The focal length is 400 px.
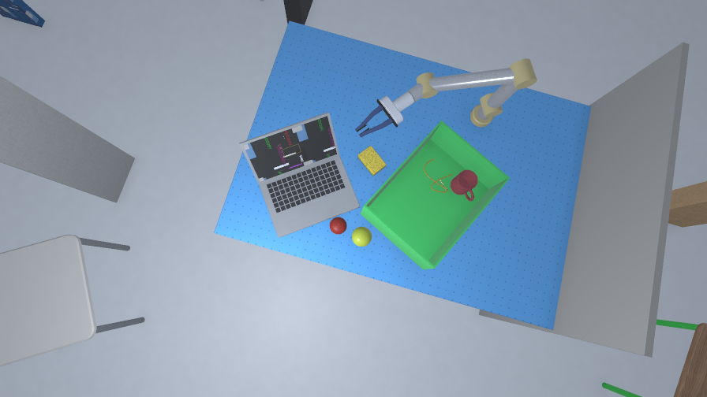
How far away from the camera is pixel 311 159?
57.70 inches

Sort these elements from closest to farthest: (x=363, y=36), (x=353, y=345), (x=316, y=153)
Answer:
(x=316, y=153) < (x=353, y=345) < (x=363, y=36)

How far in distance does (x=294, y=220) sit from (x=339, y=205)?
0.553 ft

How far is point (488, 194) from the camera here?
4.642 ft

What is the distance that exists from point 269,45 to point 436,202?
1517 millimetres

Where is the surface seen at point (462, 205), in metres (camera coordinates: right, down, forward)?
(0.404, 0.025, 1.494)

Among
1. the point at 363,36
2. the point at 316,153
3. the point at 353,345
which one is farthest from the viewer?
the point at 363,36

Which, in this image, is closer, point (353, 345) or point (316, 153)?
point (316, 153)

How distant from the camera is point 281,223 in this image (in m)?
1.438

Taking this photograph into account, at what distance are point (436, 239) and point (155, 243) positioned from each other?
1.505 meters

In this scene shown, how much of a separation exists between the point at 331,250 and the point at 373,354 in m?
0.905

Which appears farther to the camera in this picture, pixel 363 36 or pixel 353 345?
pixel 363 36

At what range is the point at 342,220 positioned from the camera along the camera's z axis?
1410mm

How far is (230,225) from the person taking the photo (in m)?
1.439

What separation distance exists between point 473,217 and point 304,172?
2.007ft

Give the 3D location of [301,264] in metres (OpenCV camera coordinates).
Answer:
(-0.275, 0.351, 2.150)

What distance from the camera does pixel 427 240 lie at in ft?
4.795

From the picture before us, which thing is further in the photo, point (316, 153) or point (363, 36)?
point (363, 36)

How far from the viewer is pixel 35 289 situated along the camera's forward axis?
162.5 centimetres

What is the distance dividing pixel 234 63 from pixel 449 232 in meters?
1.643

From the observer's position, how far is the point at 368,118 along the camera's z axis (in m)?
1.430

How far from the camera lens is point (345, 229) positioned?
1.417 meters

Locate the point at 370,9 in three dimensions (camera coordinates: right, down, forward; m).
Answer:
(0.104, -1.155, 2.470)
